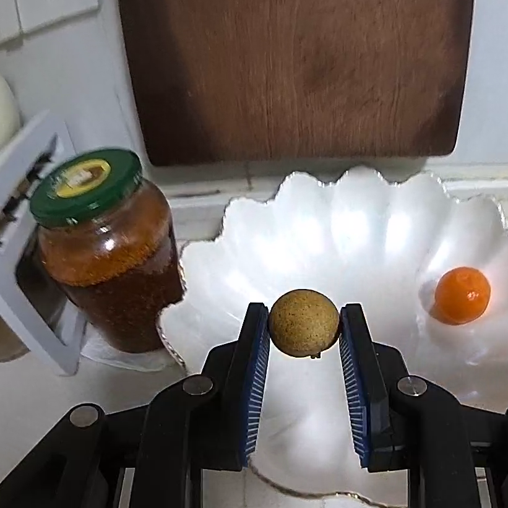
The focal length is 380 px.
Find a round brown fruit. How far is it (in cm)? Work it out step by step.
Pixel: (304, 322)
Endpoints: (304, 289), (304, 357)
Span in the image = 357 − 289 = 68 px
Physical span ≈ 2.1 cm
Distance from the camera = focal length × physical span / span in the image = 380 × 2.1 / 68 = 11.7 cm
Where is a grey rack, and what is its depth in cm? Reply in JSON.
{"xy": [11, 236], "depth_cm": 20.0}
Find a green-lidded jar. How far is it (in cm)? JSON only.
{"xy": [104, 249], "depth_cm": 21.1}
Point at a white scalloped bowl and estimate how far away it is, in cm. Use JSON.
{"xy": [357, 218], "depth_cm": 35.0}
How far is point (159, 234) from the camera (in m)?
0.241
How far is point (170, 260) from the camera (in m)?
0.255
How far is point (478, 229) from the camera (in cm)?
30.9
